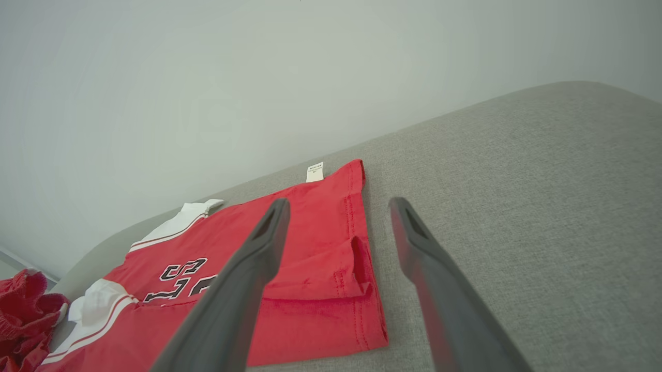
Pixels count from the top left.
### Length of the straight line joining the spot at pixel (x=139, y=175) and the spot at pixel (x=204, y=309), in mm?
769 mm

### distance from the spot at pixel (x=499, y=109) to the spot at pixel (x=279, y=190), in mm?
335 mm

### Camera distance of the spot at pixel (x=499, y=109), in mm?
349 mm

